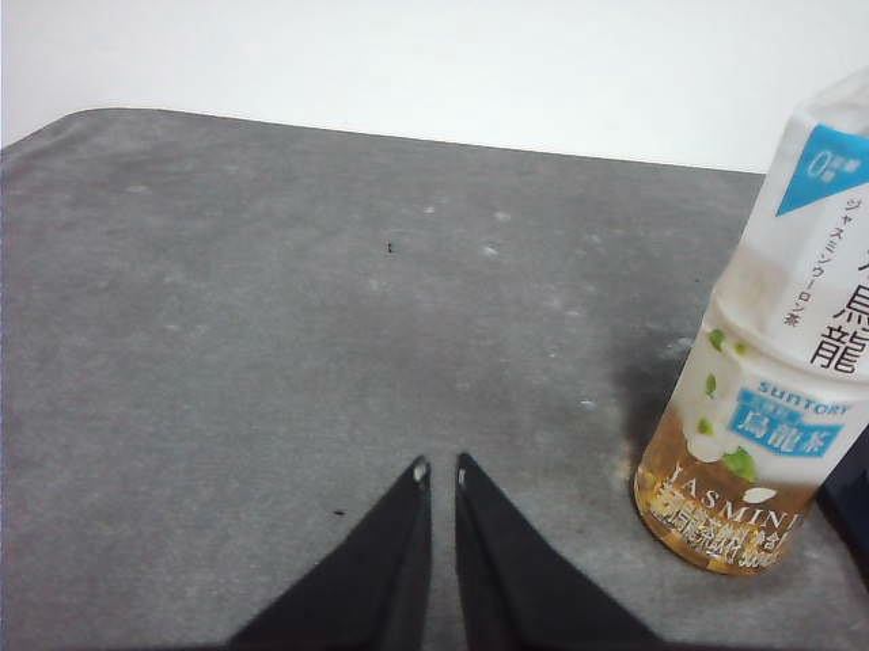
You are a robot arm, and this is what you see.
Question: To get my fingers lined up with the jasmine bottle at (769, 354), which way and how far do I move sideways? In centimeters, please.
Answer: From here, 10.3 cm right.

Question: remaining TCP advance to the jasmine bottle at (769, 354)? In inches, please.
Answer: 3.1 in more.

